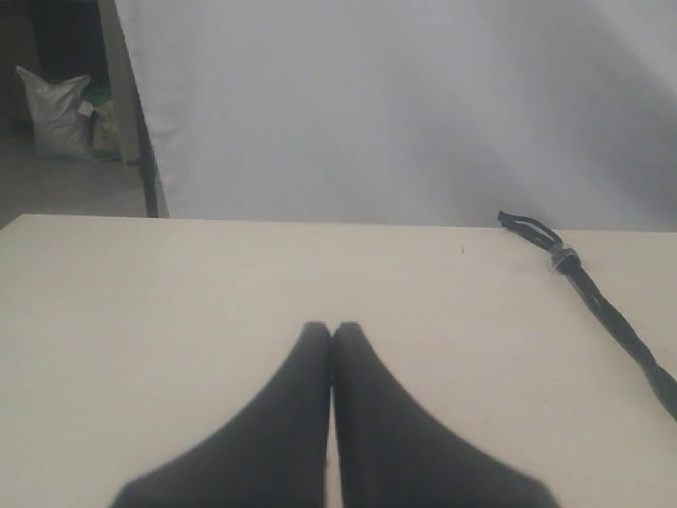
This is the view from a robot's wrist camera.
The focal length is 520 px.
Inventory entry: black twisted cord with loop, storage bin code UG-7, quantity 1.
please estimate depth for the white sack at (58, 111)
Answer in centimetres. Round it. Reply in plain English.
About 271 cm.
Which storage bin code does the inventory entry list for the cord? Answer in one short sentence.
The storage bin code is UG-7.
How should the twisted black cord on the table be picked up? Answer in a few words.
Gently, by its looped end
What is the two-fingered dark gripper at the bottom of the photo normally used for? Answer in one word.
Grasping
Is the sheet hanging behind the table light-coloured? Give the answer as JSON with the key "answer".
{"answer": "yes"}
